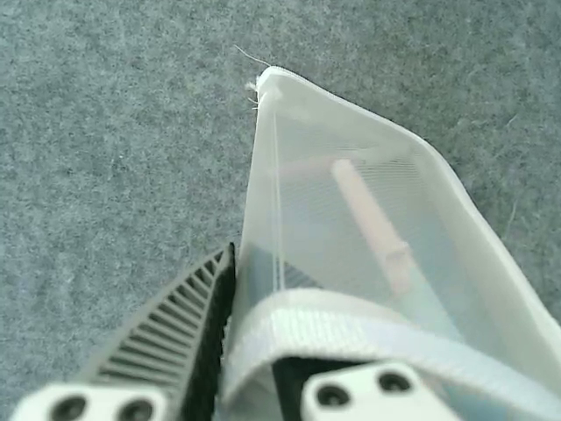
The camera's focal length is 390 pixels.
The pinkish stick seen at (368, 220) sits 241 millimetres from the camera.
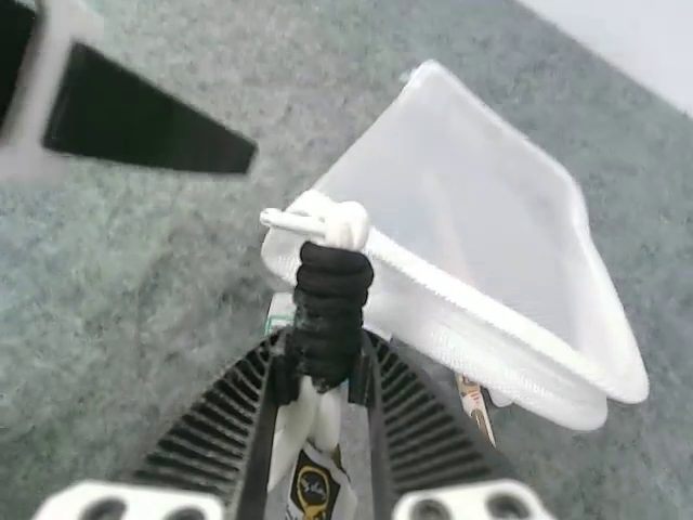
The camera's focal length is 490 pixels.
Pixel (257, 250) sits 264 millimetres from the camera.
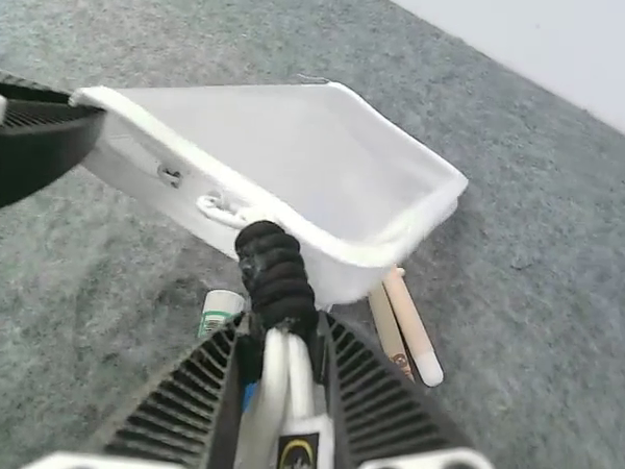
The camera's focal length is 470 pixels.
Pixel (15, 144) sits 115 millimetres from the camera.
